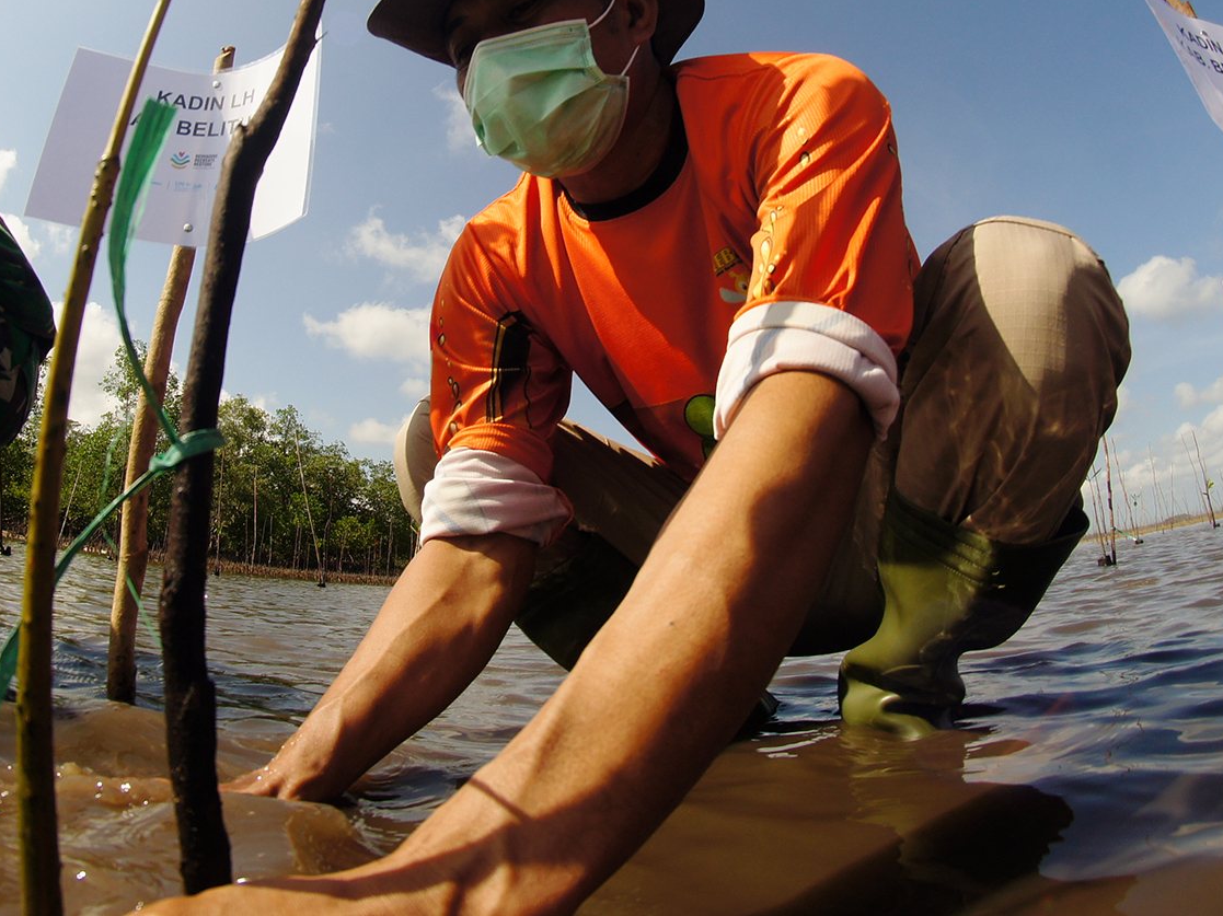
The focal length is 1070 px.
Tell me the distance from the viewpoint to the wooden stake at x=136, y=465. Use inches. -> Along the camera's viewing axis, the wooden stake at x=136, y=465 is 55.1 in out.
